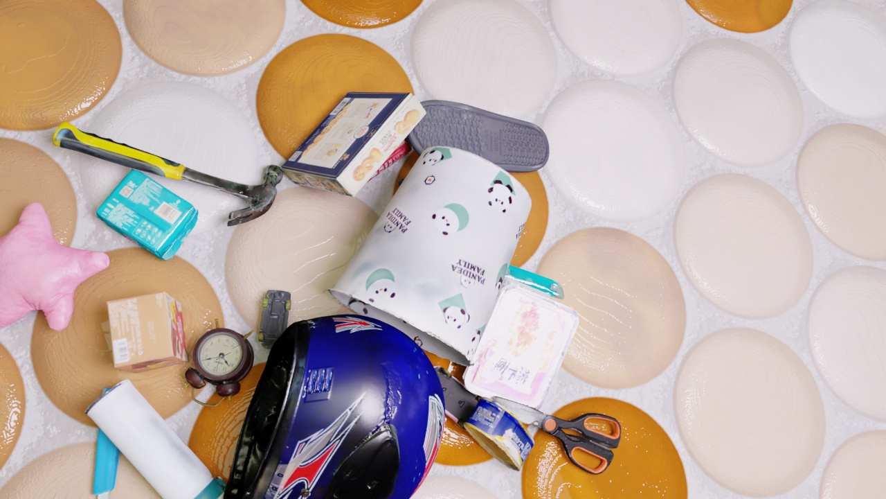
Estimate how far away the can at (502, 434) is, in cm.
92.1
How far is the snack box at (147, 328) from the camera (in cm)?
90.3
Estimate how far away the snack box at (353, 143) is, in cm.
98.8
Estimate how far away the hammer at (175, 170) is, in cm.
96.1
